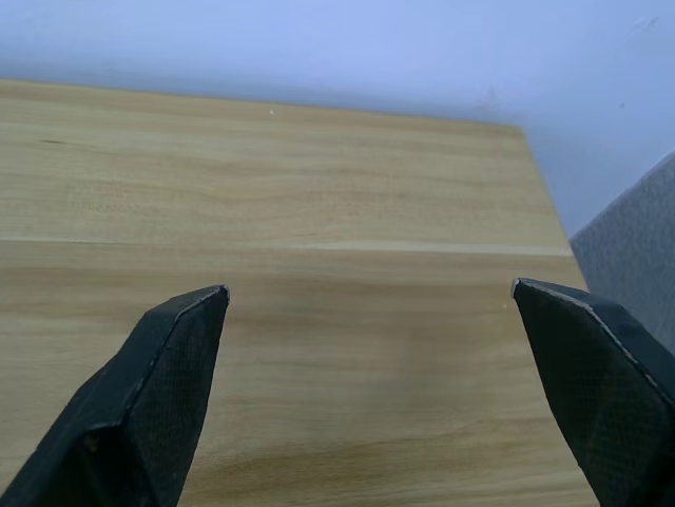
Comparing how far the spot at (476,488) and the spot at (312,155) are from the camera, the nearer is the spot at (476,488).
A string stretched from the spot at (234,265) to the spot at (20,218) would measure 8.9 cm.
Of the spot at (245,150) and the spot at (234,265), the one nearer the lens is the spot at (234,265).
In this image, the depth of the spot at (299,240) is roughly 17.9 cm.
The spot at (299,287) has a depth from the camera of 16.6 cm.
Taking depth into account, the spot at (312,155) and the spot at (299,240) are 5.3 cm apart.
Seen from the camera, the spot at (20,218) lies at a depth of 16.5 cm.
